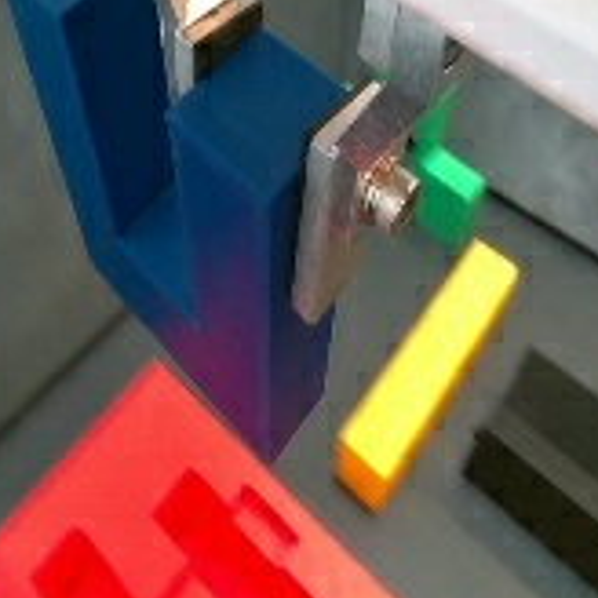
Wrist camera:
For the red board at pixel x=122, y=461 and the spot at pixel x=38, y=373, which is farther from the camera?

the spot at pixel x=38, y=373

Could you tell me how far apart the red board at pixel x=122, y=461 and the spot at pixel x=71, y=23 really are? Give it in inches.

9.7 inches

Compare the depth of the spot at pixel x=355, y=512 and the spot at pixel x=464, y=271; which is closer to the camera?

the spot at pixel x=355, y=512

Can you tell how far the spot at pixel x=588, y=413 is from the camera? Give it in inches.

17.0 inches

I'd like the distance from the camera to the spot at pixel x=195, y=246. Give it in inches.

6.0 inches

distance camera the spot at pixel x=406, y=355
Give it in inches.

17.2 inches

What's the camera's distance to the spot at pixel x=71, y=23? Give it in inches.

5.9 inches

